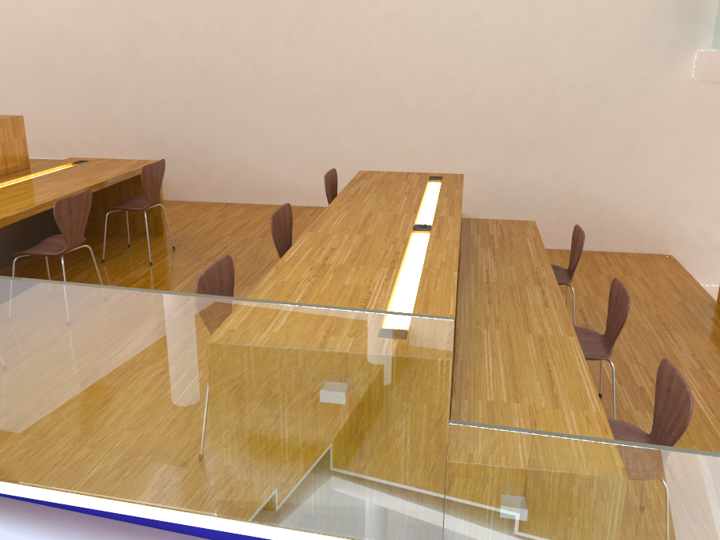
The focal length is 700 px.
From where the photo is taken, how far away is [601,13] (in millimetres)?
5906

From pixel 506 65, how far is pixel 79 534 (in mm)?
5067

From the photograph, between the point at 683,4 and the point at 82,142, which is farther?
the point at 82,142

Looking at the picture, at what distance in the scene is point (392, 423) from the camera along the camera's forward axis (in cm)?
205

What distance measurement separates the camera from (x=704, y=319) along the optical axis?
488 cm

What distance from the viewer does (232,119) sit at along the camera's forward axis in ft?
21.8

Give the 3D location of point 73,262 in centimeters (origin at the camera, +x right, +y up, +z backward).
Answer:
(-204, 5, -497)

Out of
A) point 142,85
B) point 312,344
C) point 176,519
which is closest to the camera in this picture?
point 312,344

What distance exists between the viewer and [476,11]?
6048mm

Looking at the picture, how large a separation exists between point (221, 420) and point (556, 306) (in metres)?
1.85

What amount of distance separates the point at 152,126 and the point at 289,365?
17.4 feet

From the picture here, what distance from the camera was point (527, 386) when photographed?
8.47 ft

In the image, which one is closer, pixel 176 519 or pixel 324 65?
pixel 176 519

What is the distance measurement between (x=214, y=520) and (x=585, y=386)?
1.40 meters

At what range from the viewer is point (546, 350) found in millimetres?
2888

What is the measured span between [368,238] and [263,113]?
3618 mm

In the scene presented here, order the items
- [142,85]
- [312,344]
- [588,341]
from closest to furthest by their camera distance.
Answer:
[312,344]
[588,341]
[142,85]

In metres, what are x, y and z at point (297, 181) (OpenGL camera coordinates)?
(-0.60, 0.85, -6.74)

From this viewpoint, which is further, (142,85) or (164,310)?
(142,85)

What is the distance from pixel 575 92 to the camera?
6122mm

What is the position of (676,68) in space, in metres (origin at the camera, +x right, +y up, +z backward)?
(2.67, 1.70, -5.95)

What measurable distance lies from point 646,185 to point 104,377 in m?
5.36

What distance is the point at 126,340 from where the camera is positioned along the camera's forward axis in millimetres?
2177
